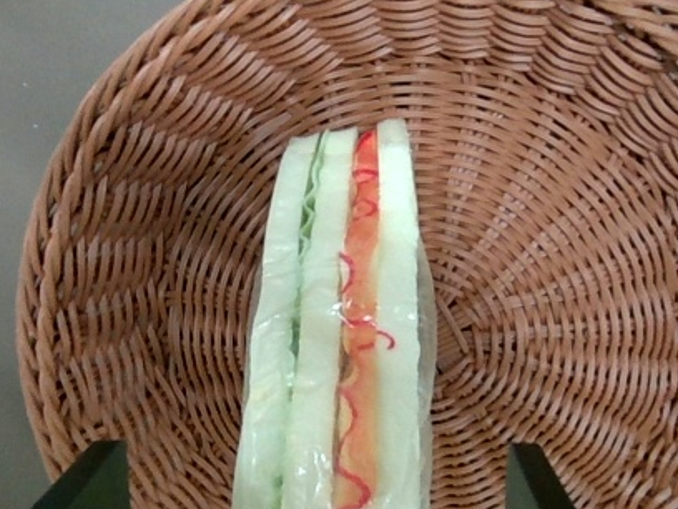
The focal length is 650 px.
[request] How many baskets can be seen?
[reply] One basket.
[request] the move, not forward, that aims the claw at the round reddish-brown wicker basket at pixel (x=632, y=256)? A rough figure will do.
[reply] right: 116 mm; up: 33 mm
[request] Please estimate how far the round reddish-brown wicker basket at pixel (x=632, y=256) lies ahead of the gripper tips along its pointing axis. A rough figure will do.
[reply] 95 mm
[request] What vertical jog, in the gripper frame, puts the fingertips in line with the sandwich at pixel (x=334, y=340)? A rough figure will do.
[reply] up: 22 mm
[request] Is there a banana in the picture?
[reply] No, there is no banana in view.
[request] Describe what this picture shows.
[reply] A sandwich in clear wrapping lies in a round brown wicker basket, with two dark gripper tips at the bottom edge of the view.
[request] How far forward must the end effector still travel before its fingertips draw level with the sandwich at pixel (x=334, y=340)? A rough figure will do.
[reply] 26 mm
